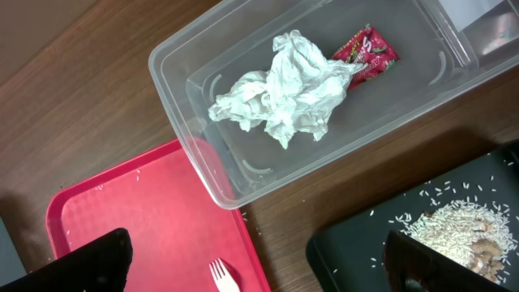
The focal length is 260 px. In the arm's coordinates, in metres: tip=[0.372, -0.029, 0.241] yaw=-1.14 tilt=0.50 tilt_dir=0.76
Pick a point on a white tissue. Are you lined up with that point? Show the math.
White tissue: pixel (289, 96)
Where the gripper would land: (292, 180)
Error right in the image ≈ -0.001 m
Error up in the image ≈ 0.102 m
Image right, in the arm's axes = (cos(yaw), sin(yaw)) = (cos(-1.14), sin(-1.14)) = (0.418, -0.909)
Image up, in the arm's axes = (-sin(yaw), cos(yaw)) = (0.909, 0.418)
Move = error right × image right + error up × image up = -0.001 × (0.418, -0.909) + 0.102 × (0.909, 0.418) = (0.092, 0.044) m
Target = tip + move = (0.372, -0.029) + (0.092, 0.044) = (0.464, 0.015) m
Distance to move = √(0.092² + 0.044²) = 0.102 m
Lined up (within 0.02 m)? 0.102 ≥ 0.02, so no
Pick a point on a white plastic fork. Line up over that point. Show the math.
White plastic fork: pixel (216, 268)
Where the gripper would land: (292, 180)
Error right in the image ≈ -0.101 m
Error up in the image ≈ -0.120 m
Image right, in the arm's axes = (cos(yaw), sin(yaw)) = (cos(-1.14), sin(-1.14)) = (0.418, -0.909)
Image up, in the arm's axes = (-sin(yaw), cos(yaw)) = (0.909, 0.418)
Move = error right × image right + error up × image up = -0.101 × (0.418, -0.909) + (-0.120) × (0.909, 0.418) = (-0.151, 0.042) m
Target = tip + move = (0.372, -0.029) + (-0.151, 0.042) = (0.221, 0.013) m
Distance to move = √((-0.151)² + 0.042²) = 0.157 m
Lined up before moving (within 0.02 m)? 0.157 ≥ 0.02, so no
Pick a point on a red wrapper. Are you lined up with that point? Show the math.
Red wrapper: pixel (368, 49)
Where the gripper would land: (292, 180)
Error right in the image ≈ 0.091 m
Error up in the image ≈ 0.156 m
Image right, in the arm's axes = (cos(yaw), sin(yaw)) = (cos(-1.14), sin(-1.14)) = (0.418, -0.909)
Image up, in the arm's axes = (-sin(yaw), cos(yaw)) = (0.909, 0.418)
Move = error right × image right + error up × image up = 0.091 × (0.418, -0.909) + 0.156 × (0.909, 0.418) = (0.180, -0.018) m
Target = tip + move = (0.372, -0.029) + (0.180, -0.018) = (0.552, -0.047) m
Distance to move = √(0.180² + (-0.018)²) = 0.181 m
Lined up (within 0.02 m)? 0.181 ≥ 0.02, so no
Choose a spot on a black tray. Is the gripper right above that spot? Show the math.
Black tray: pixel (343, 247)
Where the gripper would land: (292, 180)
Error right in the image ≈ 0.064 m
Error up in the image ≈ -0.081 m
Image right, in the arm's axes = (cos(yaw), sin(yaw)) = (cos(-1.14), sin(-1.14)) = (0.418, -0.909)
Image up, in the arm's axes = (-sin(yaw), cos(yaw)) = (0.909, 0.418)
Move = error right × image right + error up × image up = 0.064 × (0.418, -0.909) + (-0.081) × (0.909, 0.418) = (-0.047, -0.092) m
Target = tip + move = (0.372, -0.029) + (-0.047, -0.092) = (0.325, -0.121) m
Distance to move = √((-0.047)² + (-0.092)²) = 0.103 m
Lined up (within 0.02 m)? 0.103 ≥ 0.02, so no
